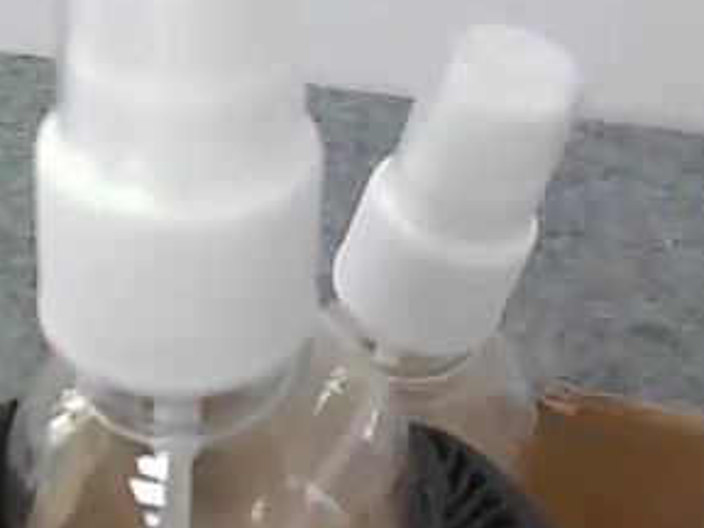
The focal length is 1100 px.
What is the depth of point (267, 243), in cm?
7.8
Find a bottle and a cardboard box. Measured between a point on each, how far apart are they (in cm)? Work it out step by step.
Bottle: at (441, 238), depth ≈ 14.0 cm
Cardboard box: at (627, 475), depth ≈ 23.0 cm
Gap across the image ≈ 7.4 cm
Depth gap = 23.0 − 14.0 = 9.0 cm
Distance = √(gap across the image² + depth gap²) = √(7.4² + 9.0²) = 11.7 cm
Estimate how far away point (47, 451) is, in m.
0.104
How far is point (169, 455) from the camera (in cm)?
9.5
